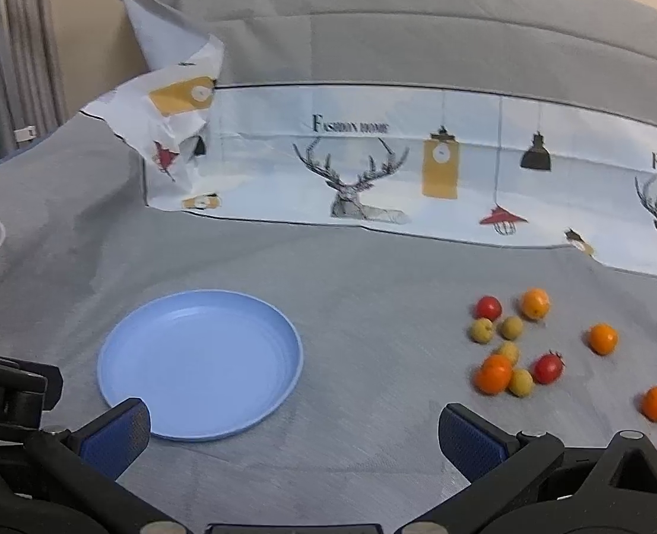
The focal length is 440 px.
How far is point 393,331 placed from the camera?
0.47m

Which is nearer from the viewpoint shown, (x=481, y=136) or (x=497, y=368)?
(x=497, y=368)

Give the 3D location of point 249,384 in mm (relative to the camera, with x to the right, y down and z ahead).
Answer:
(-72, 107, 393)

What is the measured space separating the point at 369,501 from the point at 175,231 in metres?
0.47

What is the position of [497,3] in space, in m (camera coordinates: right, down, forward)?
(0.282, -0.434, 0.599)

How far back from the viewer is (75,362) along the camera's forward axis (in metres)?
0.40

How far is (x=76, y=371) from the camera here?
1.274ft

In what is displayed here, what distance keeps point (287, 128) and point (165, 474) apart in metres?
0.59

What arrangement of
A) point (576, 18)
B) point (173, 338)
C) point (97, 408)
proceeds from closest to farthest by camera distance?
point (97, 408), point (173, 338), point (576, 18)

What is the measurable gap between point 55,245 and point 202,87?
38.6 cm

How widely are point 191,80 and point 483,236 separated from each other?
0.53m

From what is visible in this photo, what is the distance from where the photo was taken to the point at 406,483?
311 millimetres

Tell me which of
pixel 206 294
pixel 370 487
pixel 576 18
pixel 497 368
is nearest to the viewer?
pixel 370 487

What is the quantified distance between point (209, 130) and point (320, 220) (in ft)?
0.90

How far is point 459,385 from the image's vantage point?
1.344 ft

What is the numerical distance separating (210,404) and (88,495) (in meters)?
0.33

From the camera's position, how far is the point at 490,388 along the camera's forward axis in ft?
1.29

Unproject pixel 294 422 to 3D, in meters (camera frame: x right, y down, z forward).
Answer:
(-0.029, 0.134, 0.368)

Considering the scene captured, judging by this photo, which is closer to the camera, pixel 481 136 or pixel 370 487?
pixel 370 487

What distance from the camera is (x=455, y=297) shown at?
1.723ft

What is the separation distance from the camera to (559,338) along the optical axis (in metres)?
0.47

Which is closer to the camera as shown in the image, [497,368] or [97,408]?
[97,408]

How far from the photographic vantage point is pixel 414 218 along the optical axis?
0.68 metres
